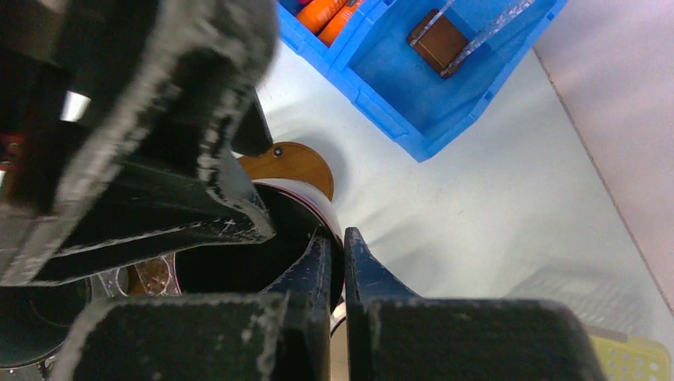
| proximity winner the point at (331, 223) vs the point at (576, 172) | point at (331, 223) |
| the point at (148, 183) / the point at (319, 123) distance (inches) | 13.6 |
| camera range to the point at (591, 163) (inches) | 20.1 |
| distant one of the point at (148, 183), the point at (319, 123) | point at (319, 123) |
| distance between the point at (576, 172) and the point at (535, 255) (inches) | 5.8 |
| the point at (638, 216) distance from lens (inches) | 20.3 |
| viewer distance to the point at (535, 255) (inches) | 18.5 |
